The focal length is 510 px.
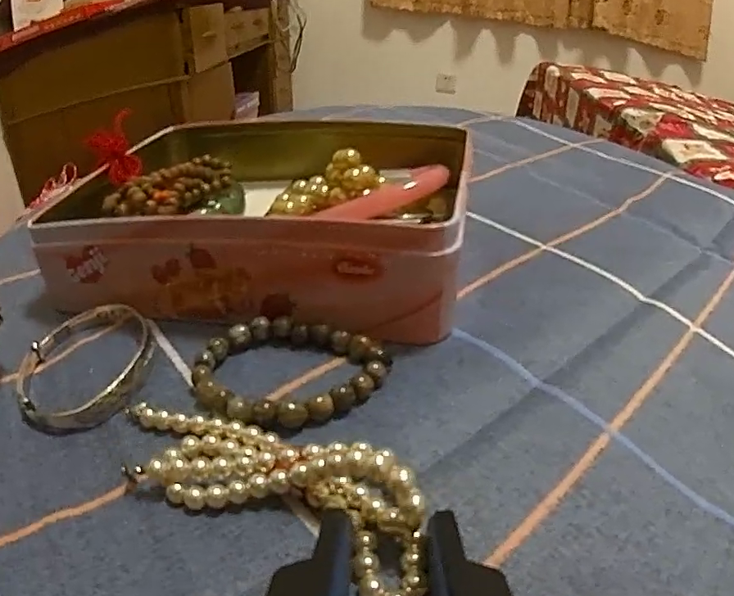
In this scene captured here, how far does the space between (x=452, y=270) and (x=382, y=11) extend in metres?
2.157

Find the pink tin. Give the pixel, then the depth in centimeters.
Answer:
[251, 274], 18.6 centimeters

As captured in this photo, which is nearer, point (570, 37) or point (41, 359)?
point (41, 359)

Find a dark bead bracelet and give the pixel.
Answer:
(290, 373)

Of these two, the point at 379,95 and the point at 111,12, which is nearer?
the point at 111,12

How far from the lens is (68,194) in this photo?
227mm

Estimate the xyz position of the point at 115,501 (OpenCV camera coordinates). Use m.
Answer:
(-0.076, 0.057, 0.127)

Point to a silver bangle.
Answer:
(86,377)

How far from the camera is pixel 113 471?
13.7cm

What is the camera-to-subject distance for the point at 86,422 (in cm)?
15.4

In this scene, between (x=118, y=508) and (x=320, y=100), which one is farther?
(x=320, y=100)

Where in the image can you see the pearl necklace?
(267, 467)

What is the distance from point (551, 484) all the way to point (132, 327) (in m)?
0.177

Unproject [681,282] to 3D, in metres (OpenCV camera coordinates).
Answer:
(0.164, -0.016, 0.228)

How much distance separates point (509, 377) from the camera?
6.76 inches

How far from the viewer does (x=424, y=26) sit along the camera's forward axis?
1.962 m

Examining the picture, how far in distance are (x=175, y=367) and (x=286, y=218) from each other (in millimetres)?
69

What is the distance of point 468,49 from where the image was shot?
2005 mm

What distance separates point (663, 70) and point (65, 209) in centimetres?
248.5

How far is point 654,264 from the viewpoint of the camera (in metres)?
0.243

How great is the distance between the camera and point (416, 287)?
175mm
